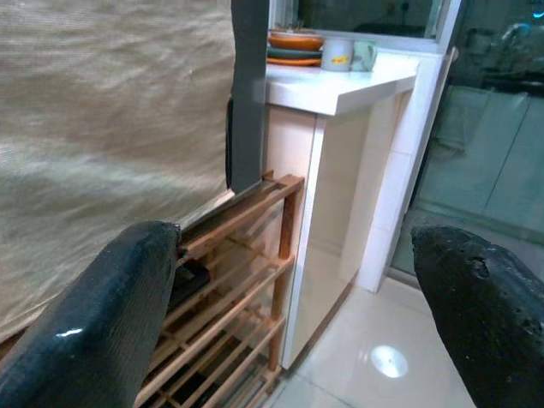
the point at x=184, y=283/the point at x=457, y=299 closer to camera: point at x=457, y=299
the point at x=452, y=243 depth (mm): 82
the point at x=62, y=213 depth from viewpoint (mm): 281
